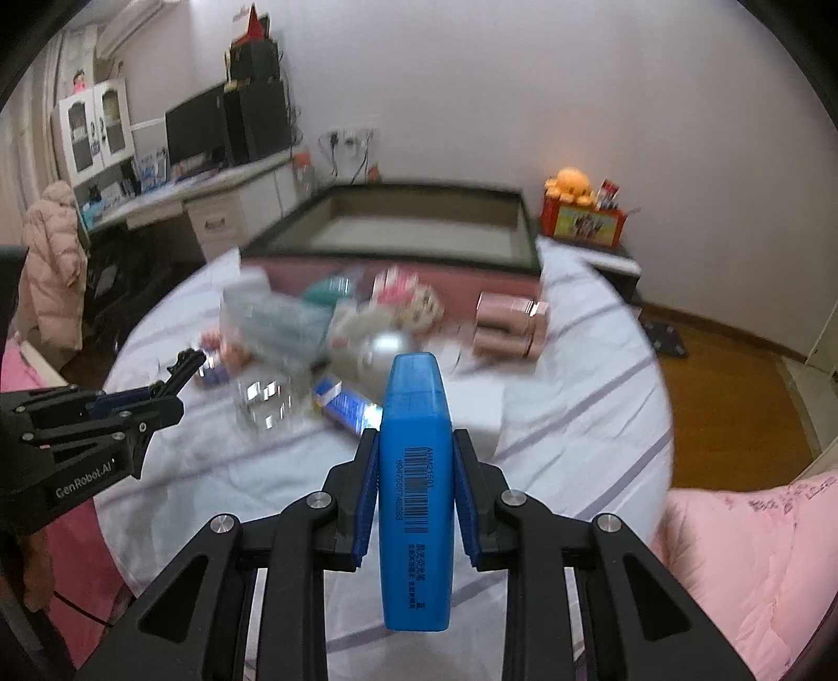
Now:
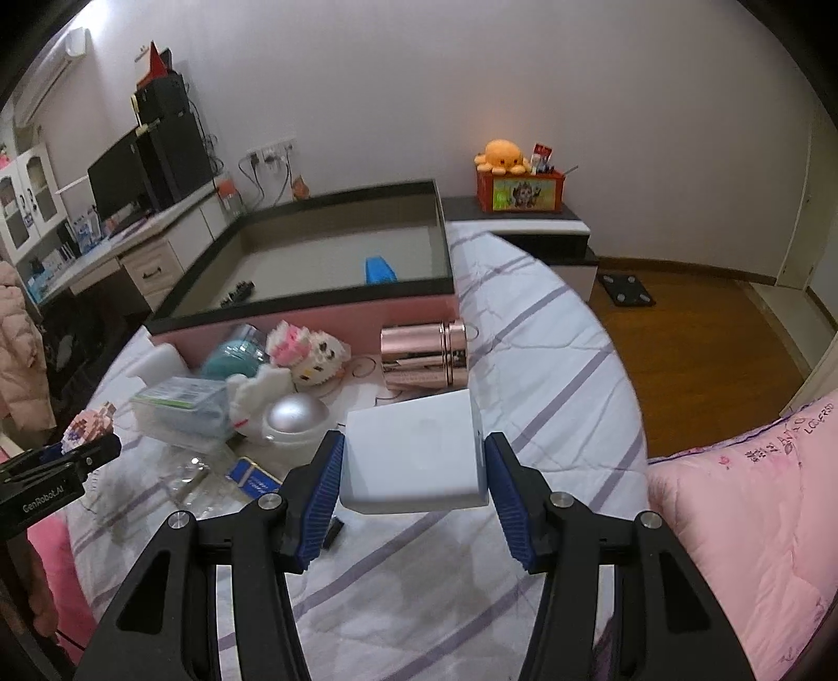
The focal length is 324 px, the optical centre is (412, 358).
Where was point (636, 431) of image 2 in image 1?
[667, 427]
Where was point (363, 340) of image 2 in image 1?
[453, 305]
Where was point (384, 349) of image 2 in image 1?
[479, 311]
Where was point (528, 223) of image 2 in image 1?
[587, 253]
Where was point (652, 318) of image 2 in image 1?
[683, 370]
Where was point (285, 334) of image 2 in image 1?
[394, 279]
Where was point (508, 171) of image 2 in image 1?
[575, 200]
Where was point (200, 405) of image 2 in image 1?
[300, 322]
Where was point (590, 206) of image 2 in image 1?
[645, 250]
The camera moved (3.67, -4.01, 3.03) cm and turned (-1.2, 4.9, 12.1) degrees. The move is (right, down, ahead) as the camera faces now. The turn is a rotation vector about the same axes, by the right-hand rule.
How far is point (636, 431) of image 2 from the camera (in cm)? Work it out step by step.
Match in image 1: (667, 427)
Lens distortion: too large to triangulate
Depth ~ 16.8 cm
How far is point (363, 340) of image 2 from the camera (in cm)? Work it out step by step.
Match in image 1: (453, 305)
Lens distortion: small
With the camera's turn undone = (453, 305) rotated by (1.2, -4.9, -12.1) degrees = (413, 294)
Shift in x = 413 - 363 = 50 px
Pixels from centre = 413 - 412 = 1 px
Depth = (focal length * move right - pixels from centre * move ahead) / shift = (324 * 3.67 - 1 * 3.03) / 50 = (1189.08 - 3.03) / 50 = 1186.05 / 50 = 23.7 cm
